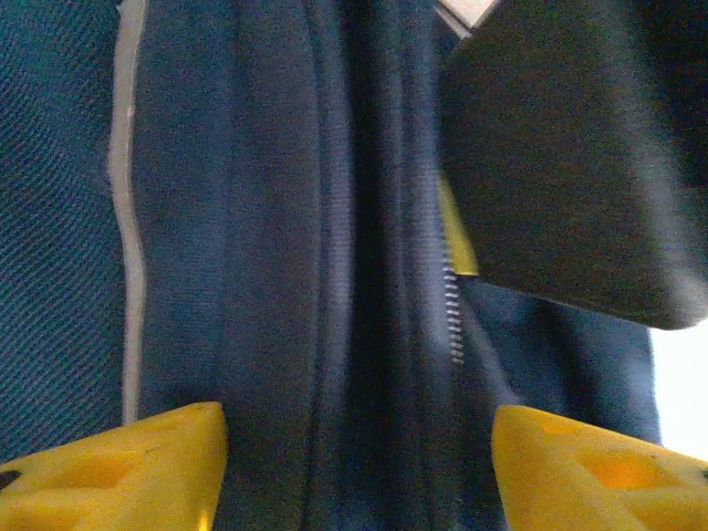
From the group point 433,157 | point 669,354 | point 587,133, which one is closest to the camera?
point 587,133

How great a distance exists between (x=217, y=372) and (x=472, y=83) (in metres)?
0.078

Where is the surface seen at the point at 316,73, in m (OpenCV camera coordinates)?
(-0.007, -0.038, 0.085)

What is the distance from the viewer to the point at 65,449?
0.071 metres

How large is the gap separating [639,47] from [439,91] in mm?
31

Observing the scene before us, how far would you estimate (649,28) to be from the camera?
5.6cm

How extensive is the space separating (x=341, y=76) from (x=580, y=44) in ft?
0.142

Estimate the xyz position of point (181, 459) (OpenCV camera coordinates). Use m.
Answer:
(-0.028, 0.032, 0.072)

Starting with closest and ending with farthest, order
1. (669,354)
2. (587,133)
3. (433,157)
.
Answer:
(587,133), (433,157), (669,354)

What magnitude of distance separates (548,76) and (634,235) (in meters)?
0.026

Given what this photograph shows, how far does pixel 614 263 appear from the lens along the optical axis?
0.067 metres

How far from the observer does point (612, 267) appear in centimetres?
6.7

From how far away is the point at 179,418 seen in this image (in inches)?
3.23

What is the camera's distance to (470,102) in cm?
7.4

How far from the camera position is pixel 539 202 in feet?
0.237

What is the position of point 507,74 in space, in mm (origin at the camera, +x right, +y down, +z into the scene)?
(24, -30, 67)

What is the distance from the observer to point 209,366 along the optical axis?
98 mm

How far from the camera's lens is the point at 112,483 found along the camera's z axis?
7.2cm

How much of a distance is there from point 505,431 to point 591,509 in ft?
0.099

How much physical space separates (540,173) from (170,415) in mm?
79

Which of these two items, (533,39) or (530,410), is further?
(530,410)

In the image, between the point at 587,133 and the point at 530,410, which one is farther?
the point at 530,410
